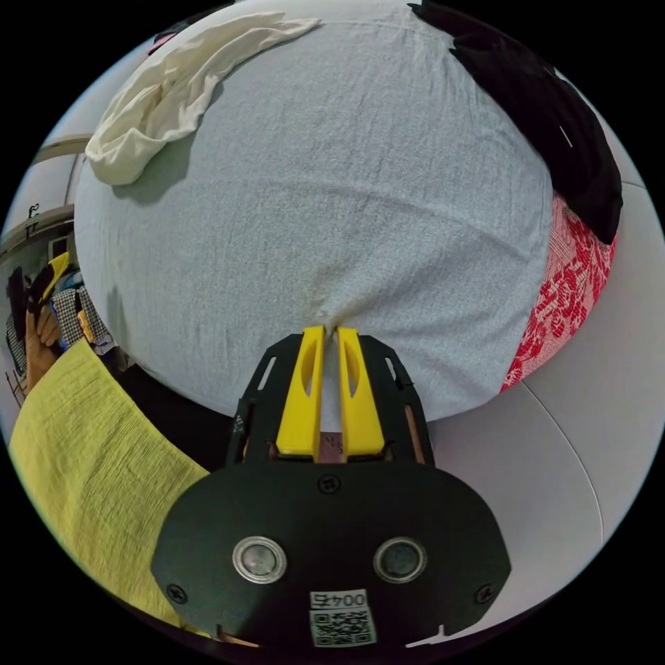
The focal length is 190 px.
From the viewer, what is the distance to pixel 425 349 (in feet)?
0.810

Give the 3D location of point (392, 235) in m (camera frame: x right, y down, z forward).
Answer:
(0.066, -0.115, 0.193)

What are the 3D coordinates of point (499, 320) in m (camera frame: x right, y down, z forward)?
(0.236, -0.024, 0.212)

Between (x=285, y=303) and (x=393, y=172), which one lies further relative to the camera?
(x=285, y=303)

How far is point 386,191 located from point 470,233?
111 mm

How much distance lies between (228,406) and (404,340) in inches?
14.04

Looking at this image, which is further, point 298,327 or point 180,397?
point 180,397

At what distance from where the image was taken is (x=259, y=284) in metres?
0.236

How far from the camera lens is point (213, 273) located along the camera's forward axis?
0.235 metres

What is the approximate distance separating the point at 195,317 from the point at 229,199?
189 millimetres

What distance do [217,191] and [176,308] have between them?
20.3 centimetres

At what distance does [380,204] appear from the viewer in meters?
0.180

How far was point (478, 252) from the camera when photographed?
0.602ft

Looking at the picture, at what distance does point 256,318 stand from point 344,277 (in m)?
0.134

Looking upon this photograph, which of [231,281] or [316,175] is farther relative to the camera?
[231,281]

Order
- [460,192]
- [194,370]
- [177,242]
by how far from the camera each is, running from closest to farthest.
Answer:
[460,192]
[177,242]
[194,370]

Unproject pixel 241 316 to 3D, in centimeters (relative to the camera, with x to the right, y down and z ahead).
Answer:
(-13.3, -3.0, 25.9)

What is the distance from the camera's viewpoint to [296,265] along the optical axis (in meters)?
0.221

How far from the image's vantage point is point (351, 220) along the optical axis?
0.630 feet

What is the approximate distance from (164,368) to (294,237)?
16.16 inches

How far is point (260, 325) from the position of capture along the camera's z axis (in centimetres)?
26.2

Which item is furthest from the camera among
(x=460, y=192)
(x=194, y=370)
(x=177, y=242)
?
(x=194, y=370)

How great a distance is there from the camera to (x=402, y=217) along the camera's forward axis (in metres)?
0.183
